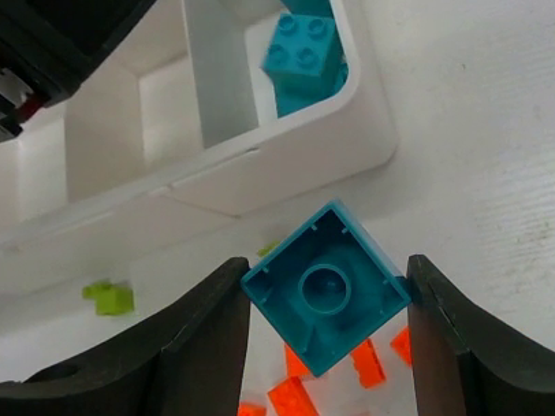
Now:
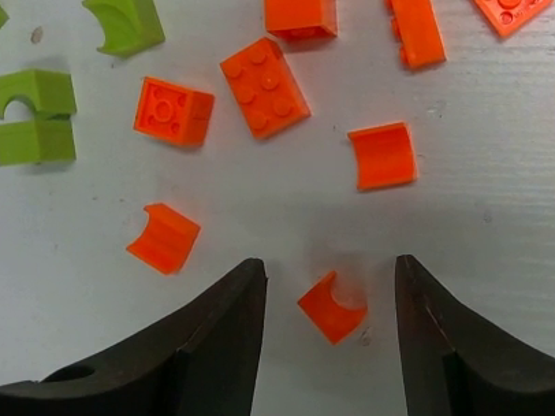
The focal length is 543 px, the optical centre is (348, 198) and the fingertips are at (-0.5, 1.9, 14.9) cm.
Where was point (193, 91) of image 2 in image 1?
[253, 411]
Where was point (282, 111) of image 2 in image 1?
out of view
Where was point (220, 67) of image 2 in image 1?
[267, 394]
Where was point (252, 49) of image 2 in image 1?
[284, 382]
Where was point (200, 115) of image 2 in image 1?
out of view
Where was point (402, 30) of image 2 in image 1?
[358, 366]
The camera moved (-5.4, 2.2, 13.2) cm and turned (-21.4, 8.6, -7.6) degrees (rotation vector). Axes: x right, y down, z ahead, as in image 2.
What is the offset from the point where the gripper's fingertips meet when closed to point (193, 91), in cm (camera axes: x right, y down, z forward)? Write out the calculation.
Same point in image 1: (253, 411)
Lens distortion: small
With the camera's turn undone = (253, 411) rotated by (21.4, -8.6, 7.6) degrees = (161, 183)
Disparity in y = 183 - 91 = 92 px
Pixels from centre = 183 - 198 = -15 px
Depth = (focal length * move down - pixels from centre * move ahead) / disparity = (543 * 2.2 - (-15) * 13.2) / 92 = (1194.6 - (-198)) / 92 = 1392.6 / 92 = 15.1 cm
Right of the camera = (x - centre x) * depth / focal length = (193 - 348) * 15.1 / 543 = -4.3 cm
Down from the camera = (y - centre y) * depth / focal length = (91 - 198) * 15.1 / 543 = -3.0 cm
Offset = (right, down, depth) - fingertips = (-4.3, -3.0, 15.1) - (-0.5, 1.9, 14.9) = (-3.8, -4.9, 0.2) cm
Between the fingers? no
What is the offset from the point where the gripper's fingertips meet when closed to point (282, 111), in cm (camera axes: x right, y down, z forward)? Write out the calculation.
Same point in image 1: out of view, so can't triangulate
Depth by eye ≈ 14.8 cm
Right of the camera = (x - centre x) * depth / focal length = (282 - 348) * 14.8 / 543 = -1.8 cm
Down from the camera = (y - centre y) * depth / focal length = (111 - 198) * 14.8 / 543 = -2.4 cm
Offset = (right, down, depth) - fingertips = (-1.8, -2.4, 14.8) - (-0.5, 1.9, 14.9) = (-1.3, -4.3, -0.1) cm
Between the fingers? no
